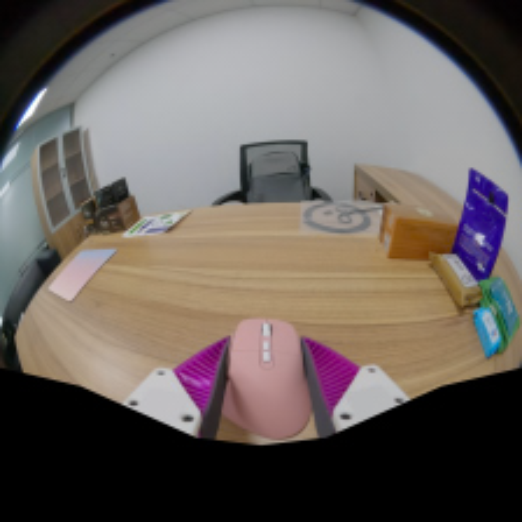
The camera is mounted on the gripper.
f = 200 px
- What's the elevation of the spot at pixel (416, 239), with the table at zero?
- 4 cm.
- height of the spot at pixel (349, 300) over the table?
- 0 cm.
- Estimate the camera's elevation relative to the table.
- 19 cm.
